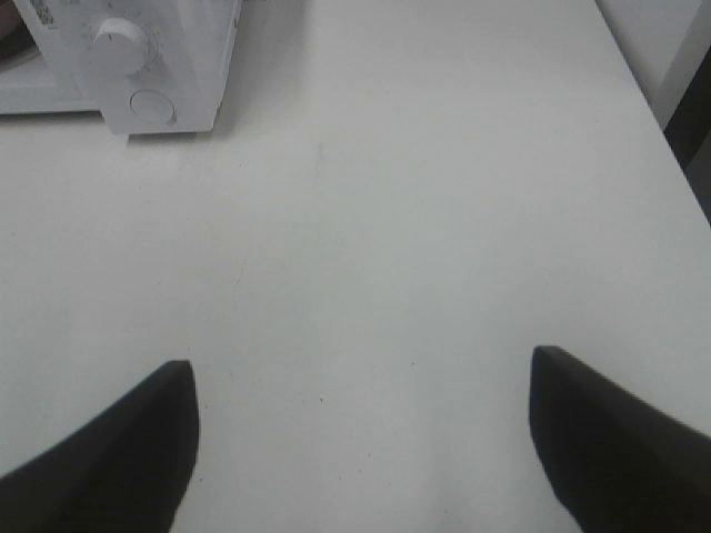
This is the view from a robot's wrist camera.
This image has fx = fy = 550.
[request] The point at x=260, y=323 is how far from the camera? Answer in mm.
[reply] 402 mm
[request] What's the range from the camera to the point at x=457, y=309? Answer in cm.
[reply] 40.3 cm
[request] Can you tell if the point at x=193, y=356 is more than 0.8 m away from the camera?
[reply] no
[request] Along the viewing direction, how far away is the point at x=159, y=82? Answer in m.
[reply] 0.458 m
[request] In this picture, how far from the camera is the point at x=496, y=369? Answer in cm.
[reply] 37.4 cm
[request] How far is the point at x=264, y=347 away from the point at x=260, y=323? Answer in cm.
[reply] 1.9 cm
